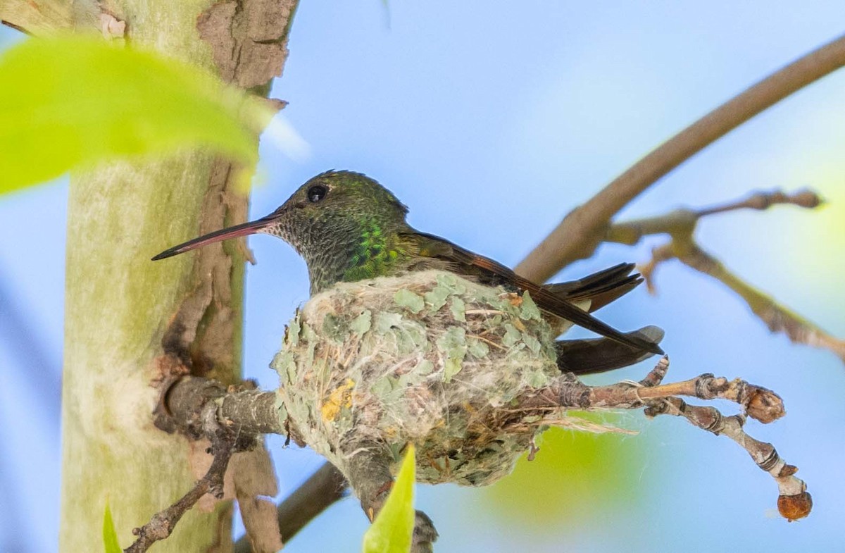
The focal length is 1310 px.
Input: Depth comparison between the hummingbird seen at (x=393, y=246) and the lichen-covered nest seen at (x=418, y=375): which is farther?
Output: hummingbird
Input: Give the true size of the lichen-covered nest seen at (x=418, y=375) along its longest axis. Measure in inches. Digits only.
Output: 1.9
